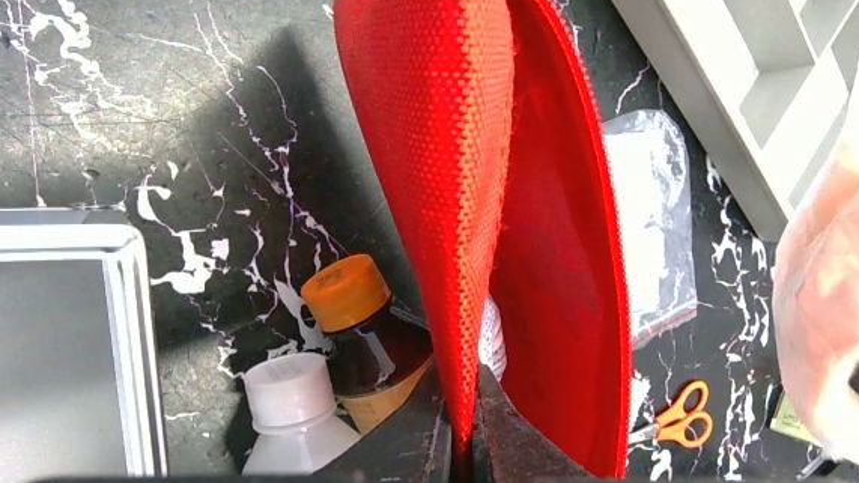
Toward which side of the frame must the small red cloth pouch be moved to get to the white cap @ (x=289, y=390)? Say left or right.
left

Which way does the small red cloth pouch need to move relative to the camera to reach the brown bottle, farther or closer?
farther

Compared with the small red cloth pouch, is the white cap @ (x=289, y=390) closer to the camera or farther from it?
farther

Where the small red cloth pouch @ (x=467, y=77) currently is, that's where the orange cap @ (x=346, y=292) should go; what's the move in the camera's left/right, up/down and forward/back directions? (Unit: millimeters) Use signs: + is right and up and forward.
[42, 30, -117]

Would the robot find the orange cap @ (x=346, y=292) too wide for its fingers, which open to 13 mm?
yep

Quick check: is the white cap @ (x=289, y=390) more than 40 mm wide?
nope

